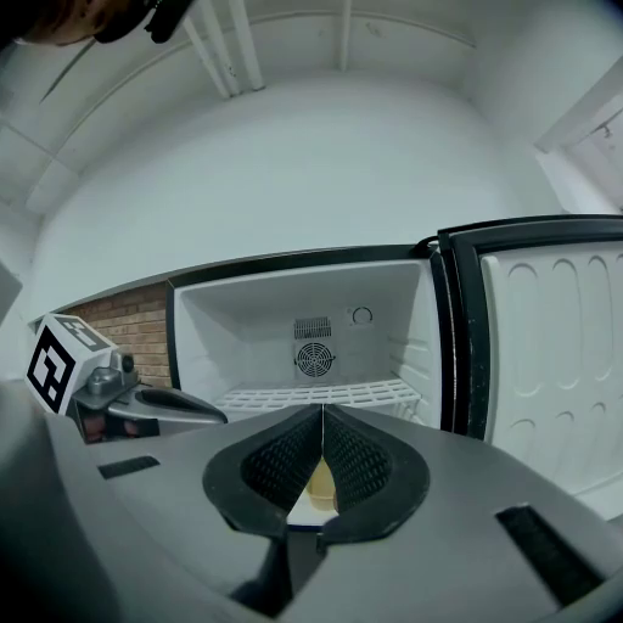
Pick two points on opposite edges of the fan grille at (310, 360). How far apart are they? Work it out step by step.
Physical size ≈ 8.8 cm
Edge pixels: (296, 360), (332, 360)
Apparent size = 332 - 296 = 36 px
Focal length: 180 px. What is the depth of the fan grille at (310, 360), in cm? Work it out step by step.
Distance = focal length · physical size / apparent size = 180 · 8.8 / 36 = 44.0 cm
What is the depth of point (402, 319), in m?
0.317
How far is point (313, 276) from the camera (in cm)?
24.8
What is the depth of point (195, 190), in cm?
68.1
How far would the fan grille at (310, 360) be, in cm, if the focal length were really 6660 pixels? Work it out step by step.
Distance = focal length · physical size / apparent size = 6660 · 8.8 / 36 = 1628.0 cm
